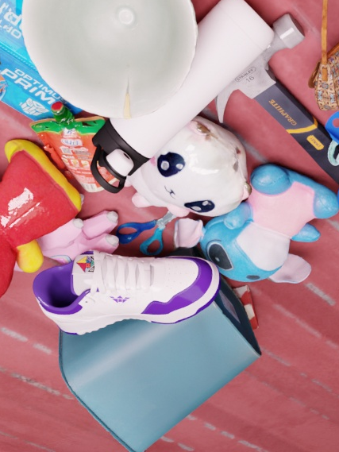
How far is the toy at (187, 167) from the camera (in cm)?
88.2
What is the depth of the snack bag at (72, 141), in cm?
84.0
